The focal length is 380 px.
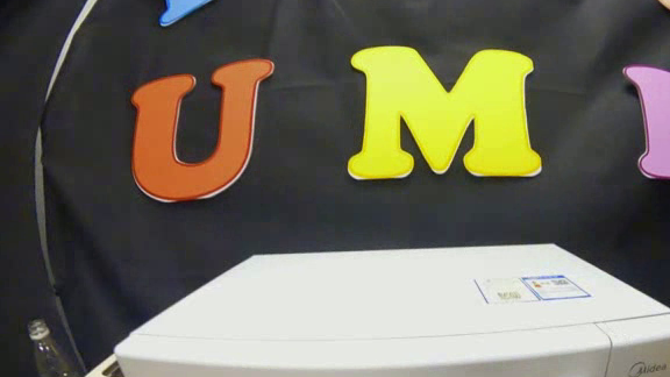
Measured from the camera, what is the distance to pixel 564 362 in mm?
148

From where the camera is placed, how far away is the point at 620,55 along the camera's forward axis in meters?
0.575

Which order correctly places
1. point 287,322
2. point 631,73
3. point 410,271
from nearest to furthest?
point 287,322 → point 410,271 → point 631,73

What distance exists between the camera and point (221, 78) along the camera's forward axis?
2.178 feet

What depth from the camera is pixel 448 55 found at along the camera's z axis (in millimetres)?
635

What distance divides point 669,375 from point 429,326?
16.7 cm

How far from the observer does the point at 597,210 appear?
55.6 centimetres

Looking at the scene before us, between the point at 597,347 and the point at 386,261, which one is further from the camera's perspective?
the point at 386,261

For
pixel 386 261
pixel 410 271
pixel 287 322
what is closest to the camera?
pixel 287 322

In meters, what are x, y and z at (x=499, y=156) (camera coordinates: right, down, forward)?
(0.279, -0.072, 0.604)

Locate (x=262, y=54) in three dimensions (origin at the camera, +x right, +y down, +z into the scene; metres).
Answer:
(-0.156, -0.290, 0.663)

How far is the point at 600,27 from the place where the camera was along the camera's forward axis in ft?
1.920

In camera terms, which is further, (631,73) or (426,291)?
(631,73)

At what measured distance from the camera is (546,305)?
0.202 m

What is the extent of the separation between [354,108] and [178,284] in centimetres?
46.8

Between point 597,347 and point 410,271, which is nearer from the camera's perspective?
point 597,347

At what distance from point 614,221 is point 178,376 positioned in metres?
0.716

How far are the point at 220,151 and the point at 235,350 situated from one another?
512 millimetres

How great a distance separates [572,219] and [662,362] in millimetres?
492

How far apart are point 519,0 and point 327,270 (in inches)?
27.43

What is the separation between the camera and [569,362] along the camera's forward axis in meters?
0.147

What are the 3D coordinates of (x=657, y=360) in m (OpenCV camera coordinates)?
(0.186, 0.109, 0.134)

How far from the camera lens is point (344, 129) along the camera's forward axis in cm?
64.0
